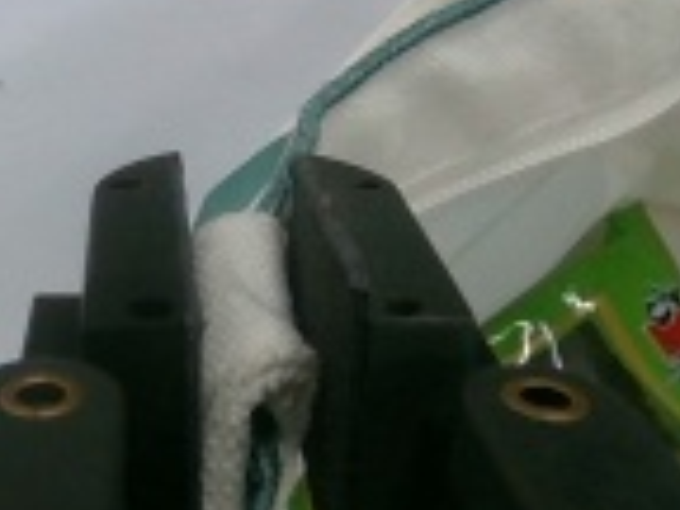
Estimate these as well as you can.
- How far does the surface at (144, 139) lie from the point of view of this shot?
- 10.4 inches.
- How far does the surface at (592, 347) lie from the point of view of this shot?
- 10.0 inches.
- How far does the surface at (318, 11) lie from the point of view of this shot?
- 11.9 inches.
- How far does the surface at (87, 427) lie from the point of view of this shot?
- 2.8 inches.
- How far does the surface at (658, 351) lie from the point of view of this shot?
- 10.2 inches.
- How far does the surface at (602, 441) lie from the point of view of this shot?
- 3.0 inches.
